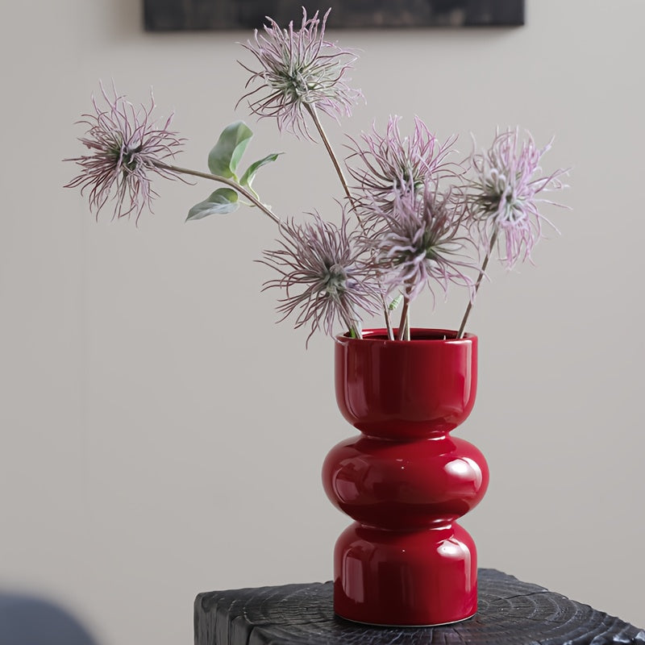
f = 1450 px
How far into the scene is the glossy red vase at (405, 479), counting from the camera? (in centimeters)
~105.6 cm.
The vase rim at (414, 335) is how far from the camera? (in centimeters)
~114.0 cm.
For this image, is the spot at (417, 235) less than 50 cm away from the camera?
Nope.
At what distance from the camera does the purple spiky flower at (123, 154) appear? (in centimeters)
~104.5 cm.
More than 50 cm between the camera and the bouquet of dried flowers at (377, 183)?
Yep.
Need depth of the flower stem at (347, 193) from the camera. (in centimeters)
~107.1 cm.
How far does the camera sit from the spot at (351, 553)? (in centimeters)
~108.5 cm.
